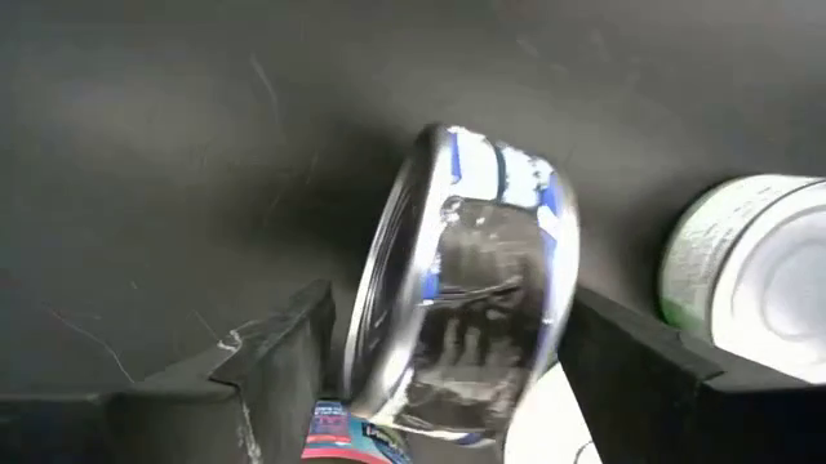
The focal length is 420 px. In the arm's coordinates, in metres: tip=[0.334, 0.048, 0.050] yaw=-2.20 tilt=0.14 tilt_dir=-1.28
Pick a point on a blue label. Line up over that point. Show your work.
Blue label: pixel (491, 221)
Where the gripper would land: (451, 300)
Error right in the picture ≈ 0.004 m
Error up in the picture ≈ 0.025 m
Picture right, in the arm's axes = (cos(yaw), sin(yaw)) = (cos(-2.20), sin(-2.20)) = (-0.589, -0.808)
Picture up, in the arm's axes = (-sin(yaw), cos(yaw)) = (0.808, -0.589)
Move = error right * picture right + error up * picture up = 0.004 * (-0.589, -0.808) + 0.025 * (0.808, -0.589) = (0.018, -0.018) m
New position = tip + move = (0.334, 0.048) + (0.018, -0.018) = (0.352, 0.030) m
Distance to move = sqrt(0.018^2 + (-0.018)^2) = 0.025 m
Lined up before moving (within 0.02 m)? 0.025 >= 0.02, so no
